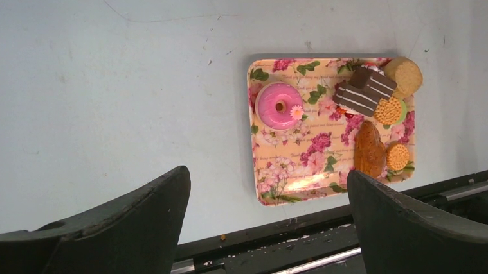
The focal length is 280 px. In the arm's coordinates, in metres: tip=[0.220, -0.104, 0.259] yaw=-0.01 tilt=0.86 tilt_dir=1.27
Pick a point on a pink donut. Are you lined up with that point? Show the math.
Pink donut: pixel (279, 97)
Going straight down, the gripper lands at: (212, 143)
Offset right in the image ≈ 0.088 m
Offset up in the image ≈ 0.063 m
Image right, in the arm's axes = (cos(yaw), sin(yaw)) = (cos(-0.01), sin(-0.01)) = (1.000, -0.010)
Image up, in the arm's axes = (-sin(yaw), cos(yaw)) = (0.010, 1.000)
Move = offset right × image right + offset up × image up = 0.088 × (1.000, -0.010) + 0.063 × (0.010, 1.000) = (0.089, 0.062) m
Goal = tip + move = (0.220, -0.104) + (0.089, 0.062) = (0.309, -0.042) m
Distance to move = √(0.089² + 0.062²) = 0.108 m
Lined up (within 0.02 m)? 0.108 ≥ 0.02, so no
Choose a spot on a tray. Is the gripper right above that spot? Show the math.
Tray: pixel (299, 175)
Going straight down, the gripper lands at: (212, 143)
Offset right in the image ≈ 0.134 m
Offset up in the image ≈ -0.055 m
Image right, in the arm's axes = (cos(yaw), sin(yaw)) = (cos(-0.01), sin(-0.01)) = (1.000, -0.010)
Image up, in the arm's axes = (-sin(yaw), cos(yaw)) = (0.010, 1.000)
Move = offset right × image right + offset up × image up = 0.134 × (1.000, -0.010) + (-0.055) × (0.010, 1.000) = (0.133, -0.056) m
Goal = tip + move = (0.220, -0.104) + (0.133, -0.056) = (0.353, -0.160) m
Distance to move = √(0.133² + (-0.056)²) = 0.144 m
Lined up (within 0.02 m)? 0.144 ≥ 0.02, so no
